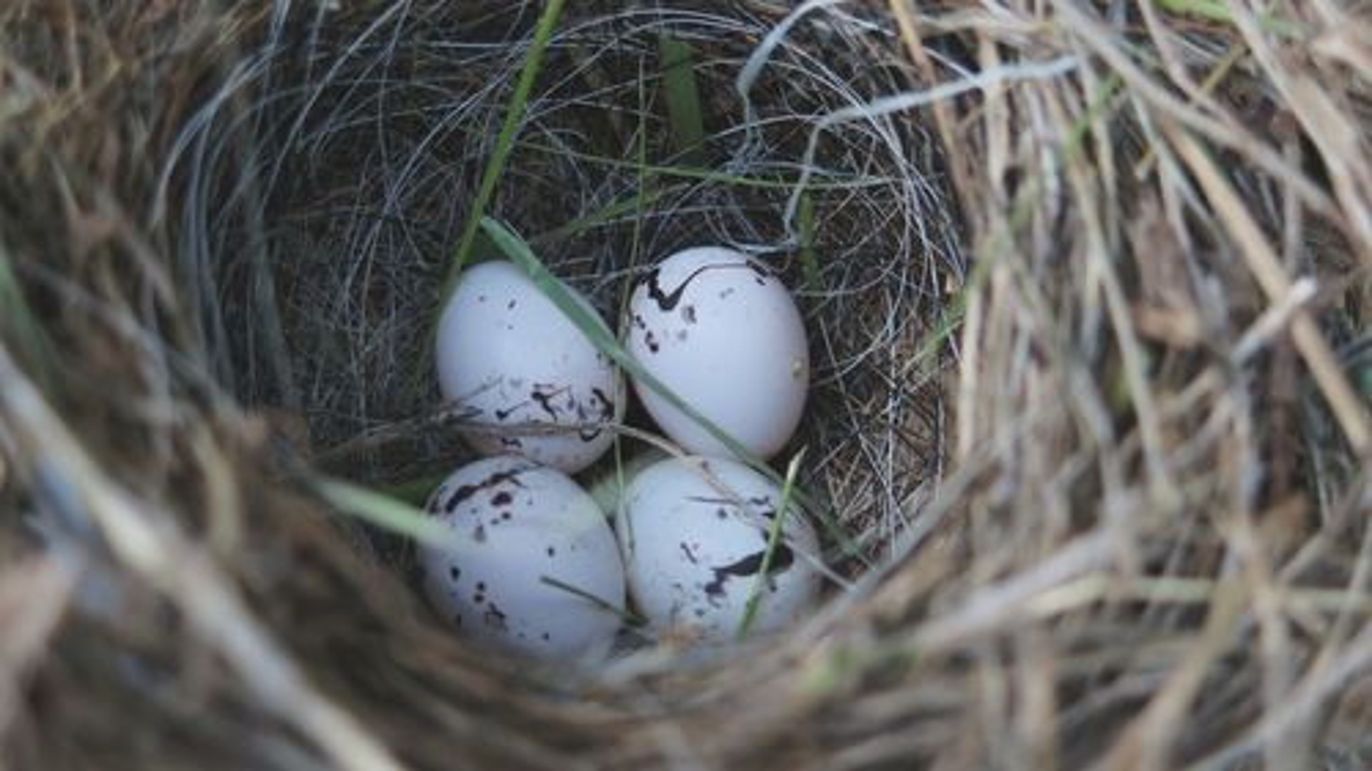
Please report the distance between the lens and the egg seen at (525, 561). 190 millimetres
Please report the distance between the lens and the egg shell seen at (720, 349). 200 millimetres
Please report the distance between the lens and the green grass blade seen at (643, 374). 201 millimetres
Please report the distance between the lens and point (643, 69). 216 millimetres
